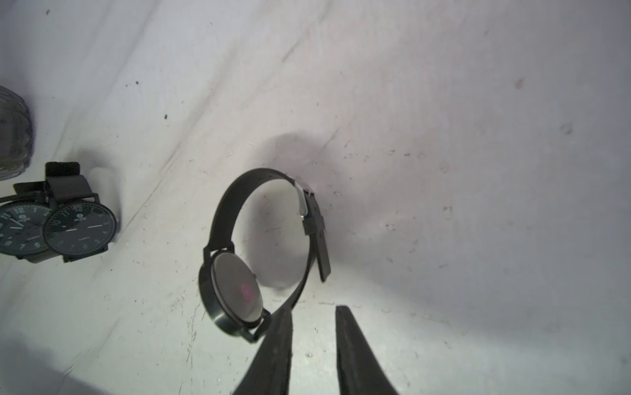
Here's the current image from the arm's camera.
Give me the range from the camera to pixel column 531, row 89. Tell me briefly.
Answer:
In this image, the depth of pixel column 531, row 89 is roughly 8.6 centimeters.
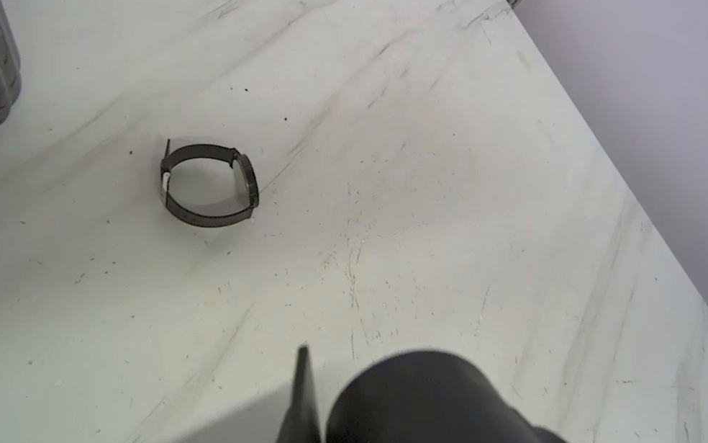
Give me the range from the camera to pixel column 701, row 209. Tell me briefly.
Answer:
In this image, the depth of pixel column 701, row 209 is roughly 66.9 centimeters.
